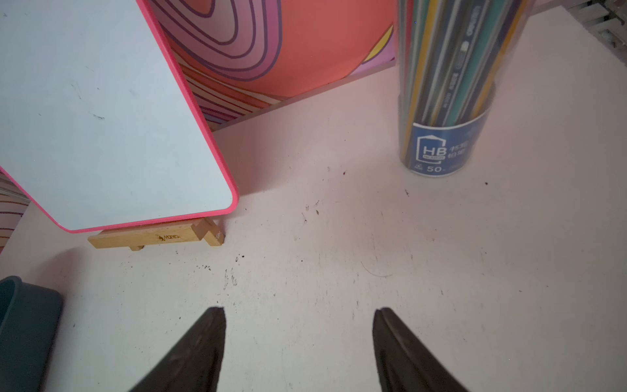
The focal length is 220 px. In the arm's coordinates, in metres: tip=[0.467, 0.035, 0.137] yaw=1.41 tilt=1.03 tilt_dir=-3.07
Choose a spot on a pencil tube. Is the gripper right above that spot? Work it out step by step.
Pencil tube: at (447, 85)
Spot straight below the gripper: (352, 326)
Offset right in the picture ≈ 0.091 m
Offset up in the picture ≈ 0.127 m
Picture right, in the arm's axes = (cos(yaw), sin(yaw)) = (cos(1.41), sin(1.41)) = (0.160, 0.987)
Picture up, in the arm's axes = (-sin(yaw), cos(yaw)) = (-0.987, 0.160)
Move = offset right * picture right + offset up * picture up = 0.091 * (0.160, 0.987) + 0.127 * (-0.987, 0.160) = (-0.111, 0.110) m
New position = tip + move = (0.467, 0.035) + (-0.111, 0.110) = (0.356, 0.145) m
Distance to move = sqrt((-0.111)^2 + 0.110^2) = 0.156 m
Lined up (within 0.02 m)? 0.156 >= 0.02, so no
